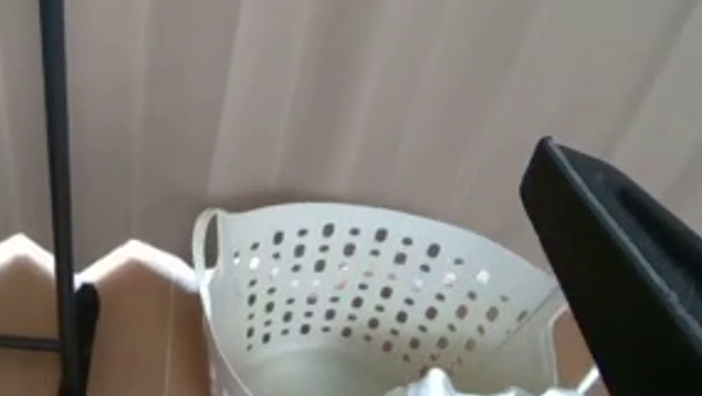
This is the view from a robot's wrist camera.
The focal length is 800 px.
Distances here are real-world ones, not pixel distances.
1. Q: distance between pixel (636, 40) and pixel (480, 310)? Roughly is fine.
41 cm
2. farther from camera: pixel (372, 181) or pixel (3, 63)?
pixel (372, 181)
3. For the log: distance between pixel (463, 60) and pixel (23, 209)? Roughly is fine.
74 cm
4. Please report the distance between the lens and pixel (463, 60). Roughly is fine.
115 cm
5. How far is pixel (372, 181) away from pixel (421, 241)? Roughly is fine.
18 cm
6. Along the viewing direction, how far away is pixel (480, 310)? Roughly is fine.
115 cm
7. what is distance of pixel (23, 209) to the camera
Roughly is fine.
129 cm
